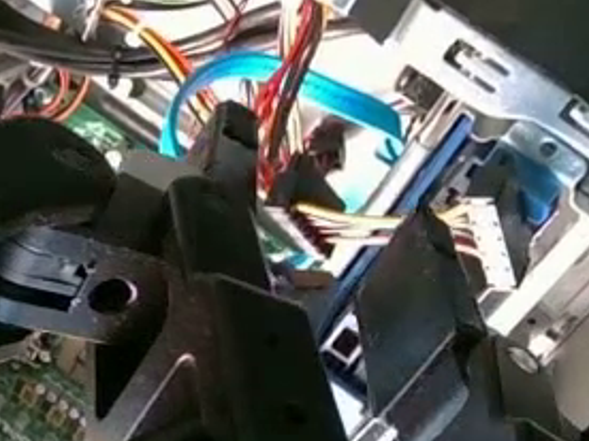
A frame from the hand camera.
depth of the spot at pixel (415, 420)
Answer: 12.4 cm
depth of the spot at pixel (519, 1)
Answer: 14.7 cm
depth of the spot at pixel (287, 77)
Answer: 21.3 cm
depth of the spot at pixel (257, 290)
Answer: 9.7 cm
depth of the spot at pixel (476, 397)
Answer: 11.3 cm
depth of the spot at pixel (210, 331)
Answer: 8.9 cm
